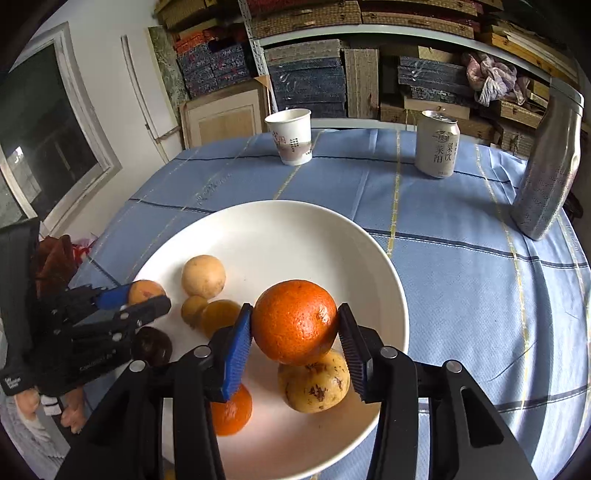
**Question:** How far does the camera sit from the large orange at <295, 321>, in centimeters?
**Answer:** About 10.0 centimeters from the camera.

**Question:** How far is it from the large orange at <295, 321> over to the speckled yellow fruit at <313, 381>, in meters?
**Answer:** Best guess: 0.041 meters.

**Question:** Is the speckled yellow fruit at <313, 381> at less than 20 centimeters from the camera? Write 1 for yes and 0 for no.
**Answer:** 1

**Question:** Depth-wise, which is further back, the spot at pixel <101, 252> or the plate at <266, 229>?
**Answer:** I think the spot at pixel <101, 252>.

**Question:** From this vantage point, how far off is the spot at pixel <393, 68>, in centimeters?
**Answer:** About 76.9 centimeters.

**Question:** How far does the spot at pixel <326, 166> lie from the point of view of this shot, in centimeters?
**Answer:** Somewhere near 33.7 centimeters.

